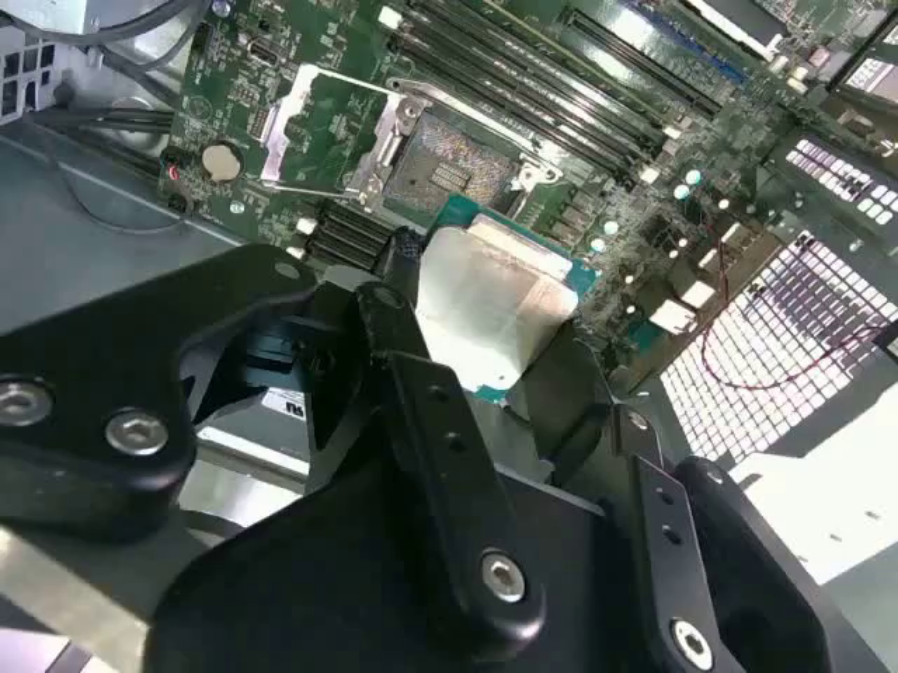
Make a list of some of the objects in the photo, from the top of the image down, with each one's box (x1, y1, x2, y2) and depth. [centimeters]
green computer motherboard: [160, 0, 891, 360], 28.6 cm
black cable: [7, 0, 196, 46], 21.8 cm
black cable: [104, 49, 180, 108], 28.8 cm
black cable: [32, 107, 174, 123], 29.2 cm
black cable: [43, 119, 171, 135], 30.1 cm
black cable: [55, 126, 160, 185], 31.8 cm

